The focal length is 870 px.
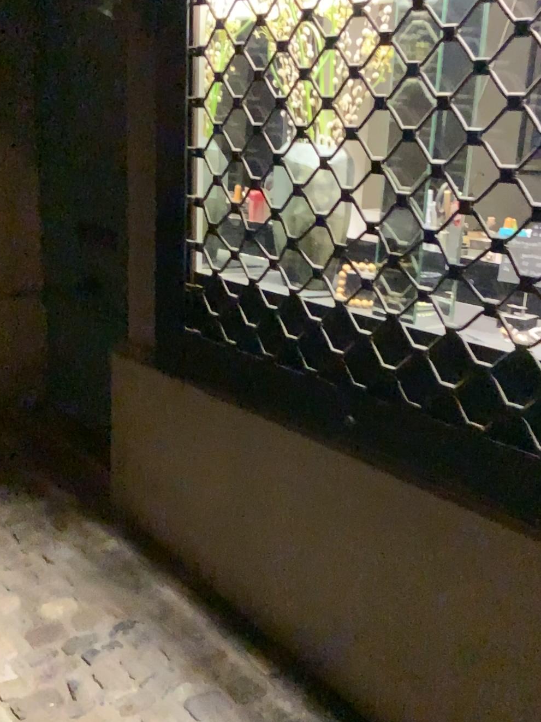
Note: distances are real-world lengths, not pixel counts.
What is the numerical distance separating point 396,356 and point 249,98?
2.59ft

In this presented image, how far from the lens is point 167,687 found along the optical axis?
2034mm

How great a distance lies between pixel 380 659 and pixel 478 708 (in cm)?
28

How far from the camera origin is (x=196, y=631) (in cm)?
226

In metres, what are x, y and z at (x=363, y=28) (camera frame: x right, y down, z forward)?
(0.22, -0.76, 2.03)

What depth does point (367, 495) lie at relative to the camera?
1.91 metres

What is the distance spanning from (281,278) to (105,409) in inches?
53.9

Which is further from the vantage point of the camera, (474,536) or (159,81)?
(159,81)

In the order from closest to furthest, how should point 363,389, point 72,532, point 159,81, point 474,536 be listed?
1. point 474,536
2. point 363,389
3. point 159,81
4. point 72,532

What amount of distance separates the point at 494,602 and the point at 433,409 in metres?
0.40

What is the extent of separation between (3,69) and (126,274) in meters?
1.20

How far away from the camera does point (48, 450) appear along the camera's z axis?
3.28 m

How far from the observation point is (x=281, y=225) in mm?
2100

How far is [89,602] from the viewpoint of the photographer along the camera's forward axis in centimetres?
235

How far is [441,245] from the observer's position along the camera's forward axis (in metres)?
1.70

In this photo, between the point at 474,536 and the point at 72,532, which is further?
the point at 72,532

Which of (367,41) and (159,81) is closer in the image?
(367,41)

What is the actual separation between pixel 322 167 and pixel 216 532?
3.40 feet

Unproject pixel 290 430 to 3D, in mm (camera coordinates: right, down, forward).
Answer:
(48, 169, 2119)

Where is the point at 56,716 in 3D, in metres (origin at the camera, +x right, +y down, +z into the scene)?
(-0.48, 0.79, 1.93)

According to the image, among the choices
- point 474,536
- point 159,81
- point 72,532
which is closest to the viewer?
point 474,536

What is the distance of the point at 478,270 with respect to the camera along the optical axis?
5.30 feet

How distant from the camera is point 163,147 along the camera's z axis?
8.31ft
